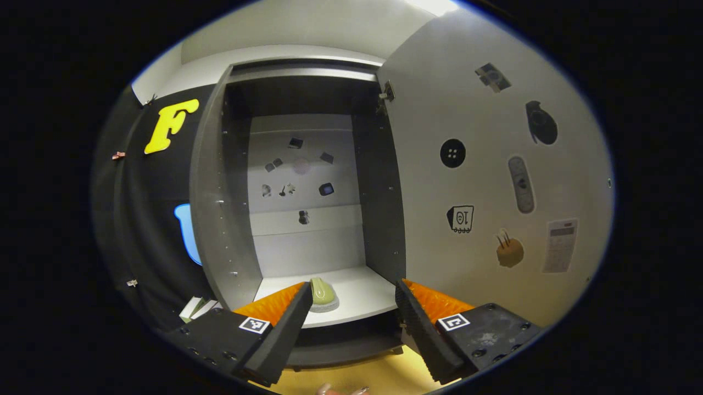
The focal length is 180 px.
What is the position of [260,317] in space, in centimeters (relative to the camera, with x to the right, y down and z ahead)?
(-5.5, 8.2, 7.4)

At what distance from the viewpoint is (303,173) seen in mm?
550

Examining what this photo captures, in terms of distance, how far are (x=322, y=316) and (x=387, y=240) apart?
250 millimetres

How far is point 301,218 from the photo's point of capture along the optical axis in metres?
0.528

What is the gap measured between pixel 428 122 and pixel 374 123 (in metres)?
0.212

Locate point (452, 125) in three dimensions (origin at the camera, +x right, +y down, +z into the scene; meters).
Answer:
(0.133, -0.109, 0.181)

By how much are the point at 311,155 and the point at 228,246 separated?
410 millimetres

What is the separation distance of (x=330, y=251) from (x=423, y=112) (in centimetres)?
50.2

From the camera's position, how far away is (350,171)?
59.3cm

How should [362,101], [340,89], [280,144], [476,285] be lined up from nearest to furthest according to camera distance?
[476,285] → [340,89] → [362,101] → [280,144]

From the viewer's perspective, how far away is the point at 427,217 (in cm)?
25.6

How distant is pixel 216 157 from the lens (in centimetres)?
25.5

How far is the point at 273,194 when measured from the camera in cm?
51.4

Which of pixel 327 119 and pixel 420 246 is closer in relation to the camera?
pixel 420 246

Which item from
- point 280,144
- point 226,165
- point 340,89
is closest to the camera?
point 226,165

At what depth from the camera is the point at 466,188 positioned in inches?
7.04

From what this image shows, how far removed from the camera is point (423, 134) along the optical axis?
23.8 centimetres

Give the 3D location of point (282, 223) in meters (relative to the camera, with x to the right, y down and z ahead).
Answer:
(-0.209, 0.080, 0.508)

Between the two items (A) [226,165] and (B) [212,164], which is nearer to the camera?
(B) [212,164]

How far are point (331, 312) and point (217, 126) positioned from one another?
0.483 meters

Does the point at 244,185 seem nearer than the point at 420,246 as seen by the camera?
No

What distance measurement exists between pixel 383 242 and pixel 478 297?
0.298 meters

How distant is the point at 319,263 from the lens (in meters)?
0.530
